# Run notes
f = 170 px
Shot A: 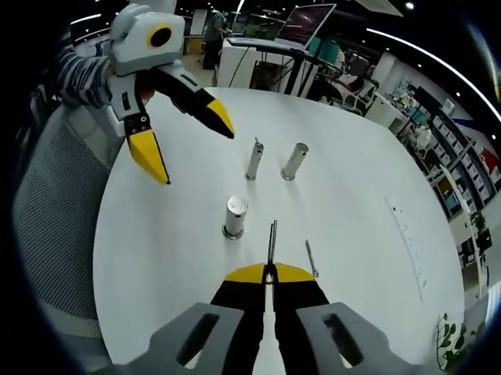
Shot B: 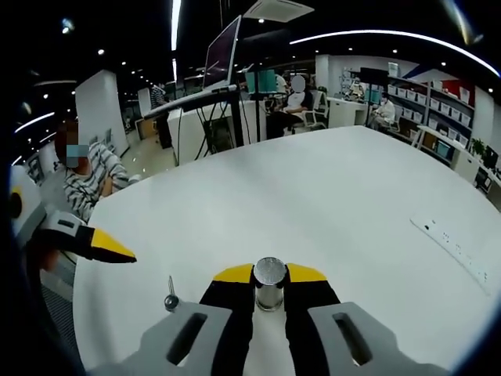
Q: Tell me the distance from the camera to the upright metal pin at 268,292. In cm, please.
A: The camera's distance to the upright metal pin at 268,292 comes out to 9.7 centimetres.
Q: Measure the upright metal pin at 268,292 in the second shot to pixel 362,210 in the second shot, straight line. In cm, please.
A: distance from the upright metal pin at 268,292 in the second shot to pixel 362,210 in the second shot is roughly 21.3 centimetres
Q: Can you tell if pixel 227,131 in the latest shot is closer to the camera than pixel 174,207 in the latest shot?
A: no
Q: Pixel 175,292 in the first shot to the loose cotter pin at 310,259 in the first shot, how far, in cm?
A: The loose cotter pin at 310,259 in the first shot lies at a distance from pixel 175,292 in the first shot of about 17.4 centimetres.
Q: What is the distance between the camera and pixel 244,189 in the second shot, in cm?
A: The z-distance from the camera to pixel 244,189 in the second shot is 29.5 centimetres.
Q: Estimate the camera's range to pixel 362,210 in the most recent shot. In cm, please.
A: The range from the camera to pixel 362,210 in the most recent shot is 23.1 centimetres.
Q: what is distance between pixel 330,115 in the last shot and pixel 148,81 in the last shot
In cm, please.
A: From pixel 330,115 in the last shot to pixel 148,81 in the last shot it is 513.3 centimetres.
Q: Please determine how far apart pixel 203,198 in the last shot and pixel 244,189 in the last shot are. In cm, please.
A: The Euclidean distance from pixel 203,198 in the last shot to pixel 244,189 in the last shot measures 7.6 centimetres.
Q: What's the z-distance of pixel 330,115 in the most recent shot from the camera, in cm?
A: The depth of pixel 330,115 in the most recent shot is 290.1 centimetres.
